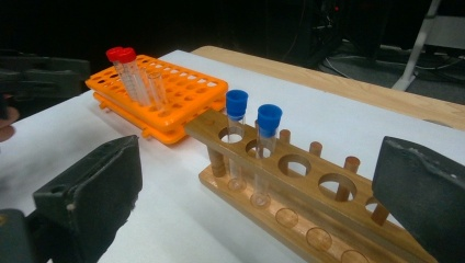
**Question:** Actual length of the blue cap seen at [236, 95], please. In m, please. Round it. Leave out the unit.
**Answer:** 0.02

